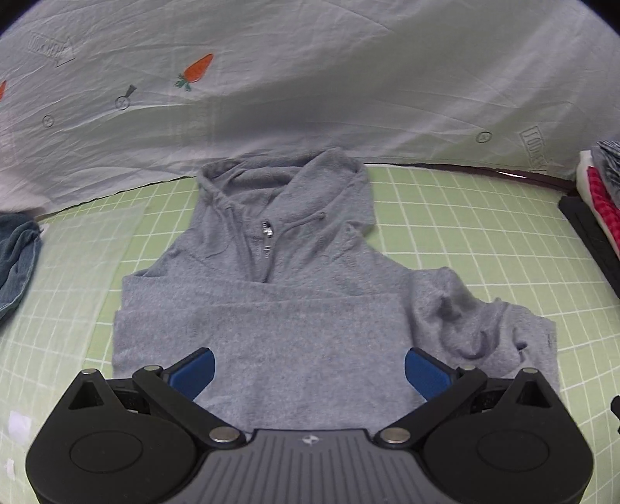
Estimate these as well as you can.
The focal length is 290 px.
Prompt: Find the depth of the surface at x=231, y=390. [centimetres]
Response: about 22.0cm

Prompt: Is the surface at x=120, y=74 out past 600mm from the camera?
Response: no

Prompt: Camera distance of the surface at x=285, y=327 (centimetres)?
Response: about 24.8cm

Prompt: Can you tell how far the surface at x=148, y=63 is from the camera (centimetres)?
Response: about 28.9cm

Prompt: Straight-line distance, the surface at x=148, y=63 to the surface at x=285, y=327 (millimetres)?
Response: about 430mm

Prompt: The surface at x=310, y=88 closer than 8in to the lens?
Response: no

